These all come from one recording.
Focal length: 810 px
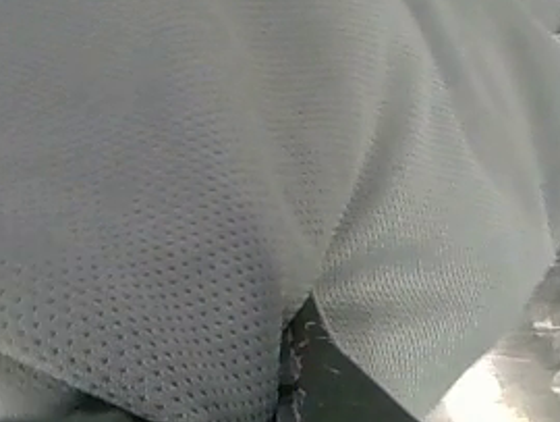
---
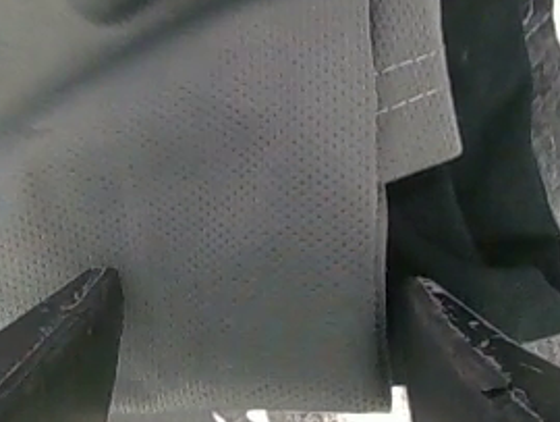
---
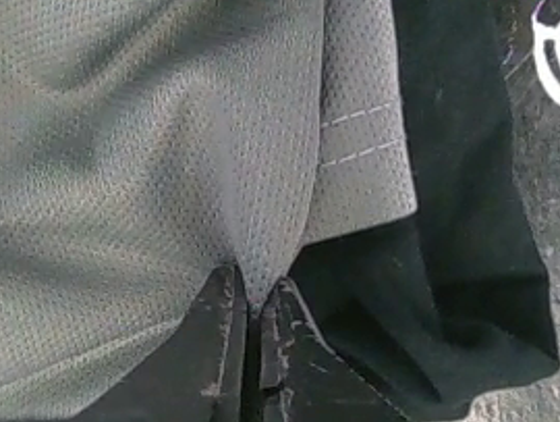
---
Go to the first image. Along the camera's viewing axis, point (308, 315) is 0.12 m out.
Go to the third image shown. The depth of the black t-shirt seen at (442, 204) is 0.19 m.
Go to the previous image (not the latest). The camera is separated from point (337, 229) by 0.14 m.
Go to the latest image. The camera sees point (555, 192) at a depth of 0.19 m.
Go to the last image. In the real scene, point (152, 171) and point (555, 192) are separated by 0.10 m, point to point.
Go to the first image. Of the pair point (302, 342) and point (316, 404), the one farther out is point (302, 342).
